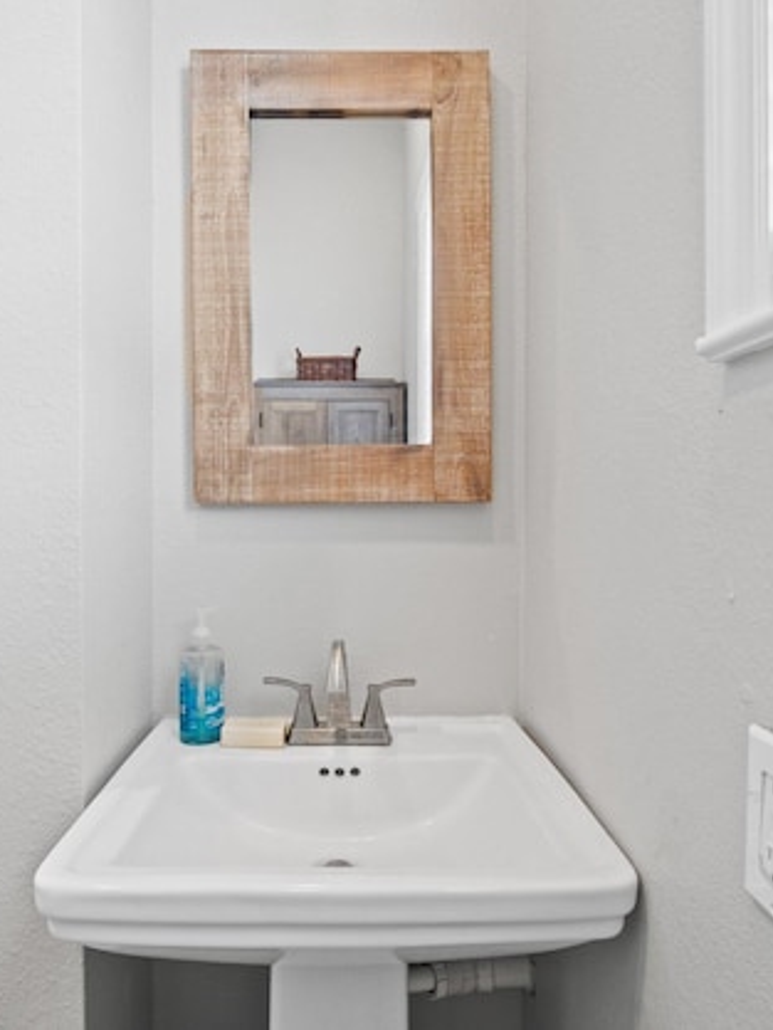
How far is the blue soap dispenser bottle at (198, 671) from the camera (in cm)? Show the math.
Edge pixels: (201, 612), (201, 745)
True size ≈ 20.7 cm
Apparent size = 745 − 612 = 133 px
Focal length ≈ 830 px
Distance from the camera = focal length × true size / apparent size = 830 × 20.7 / 133 = 129.2 cm
